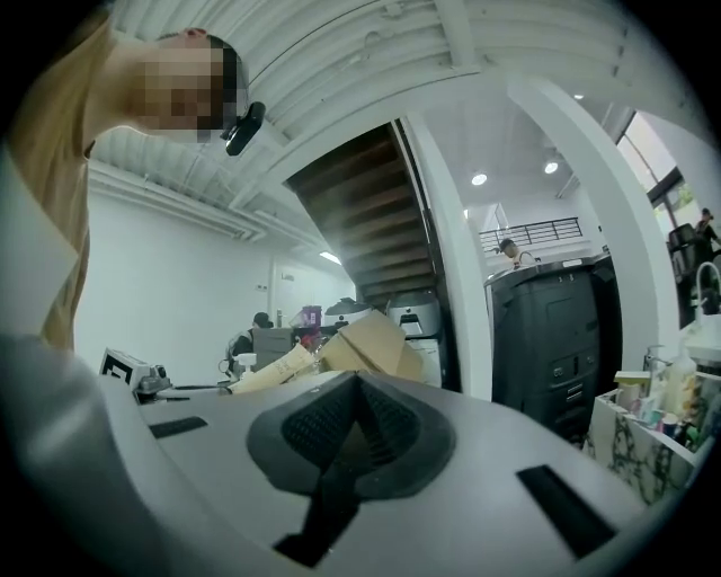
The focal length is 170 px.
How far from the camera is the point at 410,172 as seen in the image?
1.460 m

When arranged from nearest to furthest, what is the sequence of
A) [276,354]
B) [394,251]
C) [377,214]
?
[276,354], [377,214], [394,251]

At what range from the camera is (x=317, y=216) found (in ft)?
6.884

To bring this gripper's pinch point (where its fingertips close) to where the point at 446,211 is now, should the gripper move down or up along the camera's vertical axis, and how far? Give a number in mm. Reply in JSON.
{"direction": "up", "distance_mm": 440}

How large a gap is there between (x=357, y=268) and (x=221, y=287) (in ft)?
7.039

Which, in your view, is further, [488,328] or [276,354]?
[276,354]

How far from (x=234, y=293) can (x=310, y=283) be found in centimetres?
163.8

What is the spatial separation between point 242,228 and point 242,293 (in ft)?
3.398

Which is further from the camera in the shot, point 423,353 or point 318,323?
point 318,323

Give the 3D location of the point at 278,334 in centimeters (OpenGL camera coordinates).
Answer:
(-56.8, -33.0, -109.7)

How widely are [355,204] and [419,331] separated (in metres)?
1.600

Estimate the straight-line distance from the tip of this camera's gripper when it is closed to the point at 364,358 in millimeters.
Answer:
558

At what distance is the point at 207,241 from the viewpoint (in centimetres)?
205.5

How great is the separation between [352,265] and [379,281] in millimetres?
497

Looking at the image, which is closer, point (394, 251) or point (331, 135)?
point (331, 135)

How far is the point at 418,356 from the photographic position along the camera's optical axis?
1033 millimetres

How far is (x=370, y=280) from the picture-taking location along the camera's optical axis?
2.748 metres

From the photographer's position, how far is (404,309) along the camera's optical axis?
158.2cm

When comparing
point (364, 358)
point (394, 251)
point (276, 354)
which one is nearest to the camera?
point (364, 358)

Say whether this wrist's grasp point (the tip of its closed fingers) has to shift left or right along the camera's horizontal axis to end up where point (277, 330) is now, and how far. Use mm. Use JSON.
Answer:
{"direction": "left", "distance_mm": 575}

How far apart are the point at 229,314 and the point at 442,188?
298.1cm

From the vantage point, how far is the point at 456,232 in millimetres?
741

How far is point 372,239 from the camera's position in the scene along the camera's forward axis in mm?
2289

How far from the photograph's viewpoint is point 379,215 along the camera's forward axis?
201.0 centimetres

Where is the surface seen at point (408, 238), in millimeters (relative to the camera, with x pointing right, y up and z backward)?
(607, 615, -2070)

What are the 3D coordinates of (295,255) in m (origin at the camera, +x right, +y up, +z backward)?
(-1.393, 0.680, -3.497)

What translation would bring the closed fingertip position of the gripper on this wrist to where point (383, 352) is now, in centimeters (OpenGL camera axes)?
(10.3, -21.9, -57.2)
